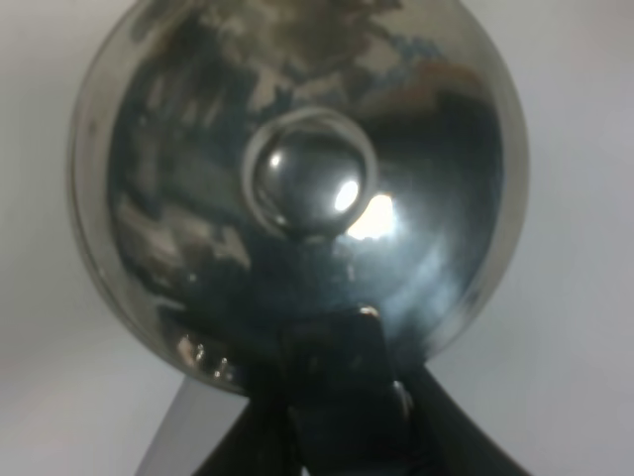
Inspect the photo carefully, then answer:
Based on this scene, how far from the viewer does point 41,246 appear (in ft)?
0.727

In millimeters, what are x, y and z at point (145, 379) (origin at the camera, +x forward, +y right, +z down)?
(312, -89, 72)

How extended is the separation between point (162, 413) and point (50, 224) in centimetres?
16.0

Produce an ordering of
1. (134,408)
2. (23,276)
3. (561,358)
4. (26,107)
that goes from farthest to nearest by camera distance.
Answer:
(561,358) → (134,408) → (23,276) → (26,107)

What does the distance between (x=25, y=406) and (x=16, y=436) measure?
1.7 cm

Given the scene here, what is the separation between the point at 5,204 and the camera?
0.203m

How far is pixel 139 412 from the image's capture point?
0.323m

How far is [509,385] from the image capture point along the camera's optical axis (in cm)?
38.2

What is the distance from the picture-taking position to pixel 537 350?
1.237ft

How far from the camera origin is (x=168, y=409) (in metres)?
0.345

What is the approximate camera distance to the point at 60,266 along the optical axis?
0.233 m

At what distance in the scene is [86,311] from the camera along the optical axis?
25.6cm

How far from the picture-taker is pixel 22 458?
0.273 meters

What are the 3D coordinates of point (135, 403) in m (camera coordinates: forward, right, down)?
(0.316, -0.096, 0.085)

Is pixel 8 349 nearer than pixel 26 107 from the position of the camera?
No

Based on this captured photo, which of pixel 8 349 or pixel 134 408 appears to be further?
pixel 134 408

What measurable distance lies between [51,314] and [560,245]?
0.278 m

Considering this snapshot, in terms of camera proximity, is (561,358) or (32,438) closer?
(32,438)

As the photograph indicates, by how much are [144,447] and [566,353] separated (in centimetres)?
26.0

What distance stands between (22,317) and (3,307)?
0.010m

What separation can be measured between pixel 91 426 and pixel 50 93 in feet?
0.574

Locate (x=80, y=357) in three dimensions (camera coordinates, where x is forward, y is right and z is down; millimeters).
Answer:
(268, -105, 52)

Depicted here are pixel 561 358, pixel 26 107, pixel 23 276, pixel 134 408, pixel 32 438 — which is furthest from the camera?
pixel 561 358
